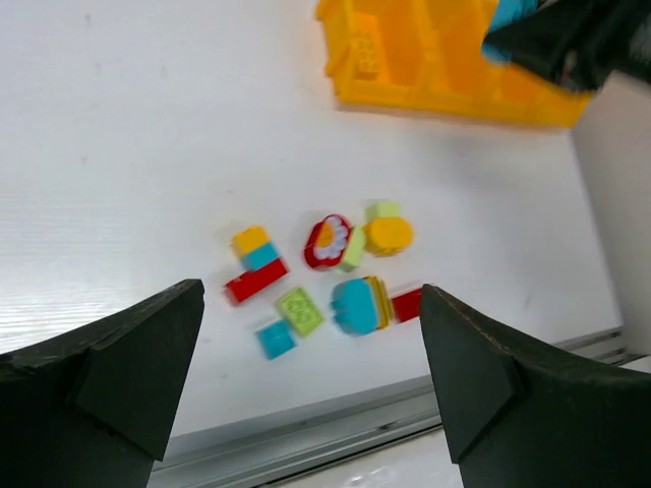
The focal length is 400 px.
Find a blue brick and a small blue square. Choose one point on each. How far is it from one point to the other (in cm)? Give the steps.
Blue brick: at (258, 258), depth ~ 40.5 cm
Small blue square: at (277, 341), depth ~ 40.8 cm
Offset across the image ~ 8.6 cm
Depth offset = 40.8 - 40.5 = 0.3 cm
Straight-line distance = sqrt(offset across the image**2 + depth offset**2) = sqrt(8.6**2 + 0.3**2) = 8.6 cm
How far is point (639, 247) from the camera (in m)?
0.703
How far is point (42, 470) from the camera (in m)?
0.070
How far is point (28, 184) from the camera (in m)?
0.358
